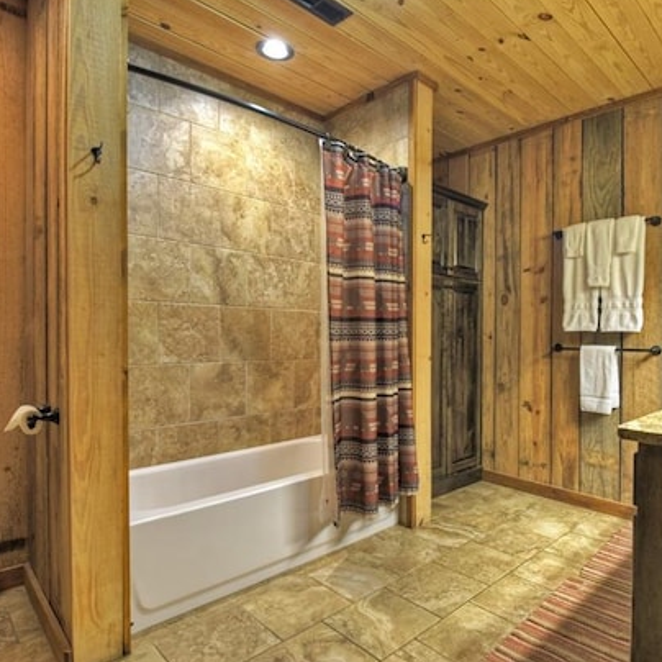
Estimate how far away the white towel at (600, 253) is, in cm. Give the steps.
Edge pixels: (601, 219), (595, 288)
Actual size ≈ 39.8 cm
Size in the image = √((601 − 595)² + (288 − 219)²) = 69 px
Focal length ≈ 460 px
Distance = focal length × actual size ÷ size in the image = 460 × 39.8 ÷ 69 = 265.3 cm
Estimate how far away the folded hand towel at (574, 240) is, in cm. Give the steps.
Edge pixels: (574, 224), (574, 258)
Actual size ≈ 20.5 cm
Size in the image = 258 − 224 = 34 px
Distance = focal length × actual size ÷ size in the image = 460 × 20.5 ÷ 34 = 277.4 cm
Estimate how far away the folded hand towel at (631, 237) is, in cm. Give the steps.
Edge pixels: (629, 216), (629, 254)
Actual size ≈ 21.3 cm
Size in the image = 254 − 216 = 38 px
Distance = focal length × actual size ÷ size in the image = 460 × 21.3 ÷ 38 = 257.8 cm
